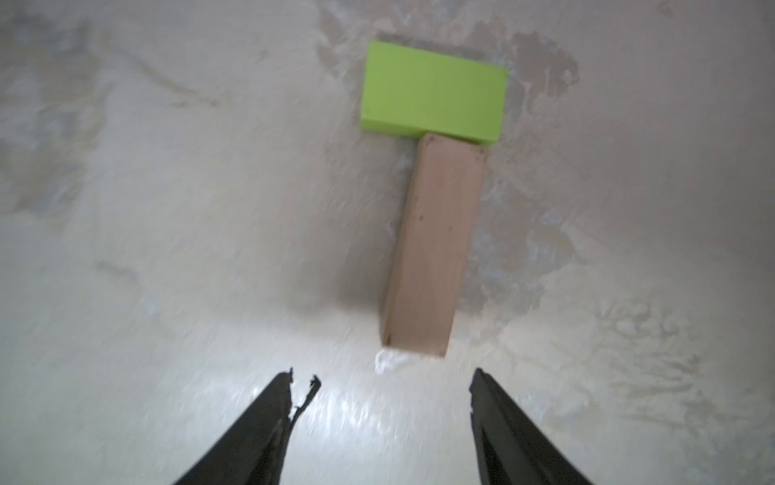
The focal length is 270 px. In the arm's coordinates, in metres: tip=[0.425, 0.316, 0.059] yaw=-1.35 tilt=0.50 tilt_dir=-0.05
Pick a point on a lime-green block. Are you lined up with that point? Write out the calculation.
Lime-green block: pixel (426, 91)
Spot straight below the gripper: (373, 354)
Gap right in the image ≈ 0.017 m
Gap up in the image ≈ 0.109 m
Image right, in the arm's axes = (cos(yaw), sin(yaw)) = (cos(-1.35), sin(-1.35)) = (0.219, -0.976)
Image up, in the arm's axes = (-sin(yaw), cos(yaw)) = (0.976, 0.219)
Move = gap right * image right + gap up * image up = 0.017 * (0.219, -0.976) + 0.109 * (0.976, 0.219) = (0.110, 0.007) m
New position = tip + move = (0.425, 0.316) + (0.110, 0.007) = (0.535, 0.323) m
Length of the move = sqrt(0.110^2 + 0.007^2) = 0.110 m
Lined up (within 0.02 m)? 0.110 >= 0.02, so no
